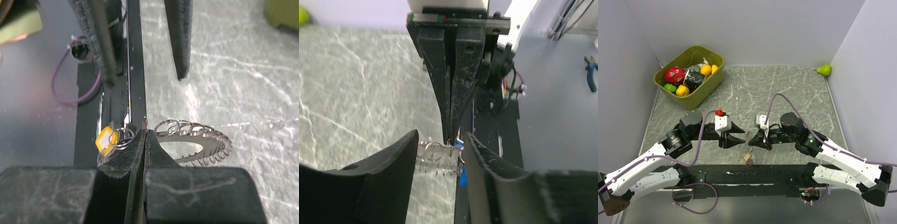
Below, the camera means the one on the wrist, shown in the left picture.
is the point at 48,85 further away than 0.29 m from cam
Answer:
yes
